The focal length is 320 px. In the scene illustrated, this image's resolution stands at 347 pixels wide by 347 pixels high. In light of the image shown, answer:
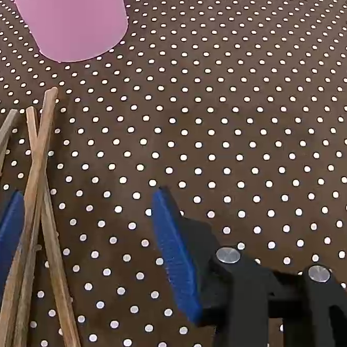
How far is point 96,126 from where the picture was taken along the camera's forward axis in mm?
195

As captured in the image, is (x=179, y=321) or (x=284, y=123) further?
(x=284, y=123)

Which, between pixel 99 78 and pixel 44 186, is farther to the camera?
pixel 99 78

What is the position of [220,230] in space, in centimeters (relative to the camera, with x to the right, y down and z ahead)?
(2.5, 2.9, 16.3)

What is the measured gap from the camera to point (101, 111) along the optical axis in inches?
7.88

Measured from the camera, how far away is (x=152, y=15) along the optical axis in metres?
0.245

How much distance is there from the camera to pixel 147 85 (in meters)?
0.209

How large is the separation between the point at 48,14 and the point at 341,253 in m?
0.233

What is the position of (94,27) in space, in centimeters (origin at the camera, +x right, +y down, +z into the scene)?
(-5.3, -10.3, 20.5)

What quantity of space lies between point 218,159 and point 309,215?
2.43 inches

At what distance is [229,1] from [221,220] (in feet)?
0.631

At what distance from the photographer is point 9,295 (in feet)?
0.455

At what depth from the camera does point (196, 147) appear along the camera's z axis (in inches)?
7.31

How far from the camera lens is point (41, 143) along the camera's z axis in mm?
179

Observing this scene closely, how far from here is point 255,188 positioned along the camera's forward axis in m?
0.173

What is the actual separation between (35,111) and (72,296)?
5.00 inches

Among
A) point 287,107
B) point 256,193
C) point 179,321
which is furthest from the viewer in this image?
point 287,107
